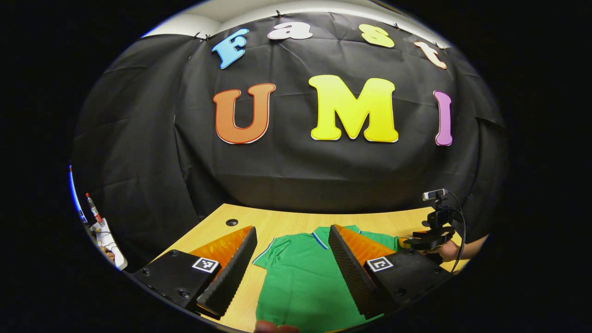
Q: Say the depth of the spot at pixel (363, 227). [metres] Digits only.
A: 0.460
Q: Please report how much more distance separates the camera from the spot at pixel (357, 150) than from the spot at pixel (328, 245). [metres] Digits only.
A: 0.101
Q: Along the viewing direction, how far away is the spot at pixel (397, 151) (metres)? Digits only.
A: 0.461
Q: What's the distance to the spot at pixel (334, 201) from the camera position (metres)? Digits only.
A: 0.568
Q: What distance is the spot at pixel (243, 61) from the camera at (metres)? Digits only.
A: 0.504
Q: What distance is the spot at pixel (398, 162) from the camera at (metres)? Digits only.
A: 0.465
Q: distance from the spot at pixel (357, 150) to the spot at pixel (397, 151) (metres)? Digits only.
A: 0.165
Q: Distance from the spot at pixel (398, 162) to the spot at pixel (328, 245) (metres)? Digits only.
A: 0.422
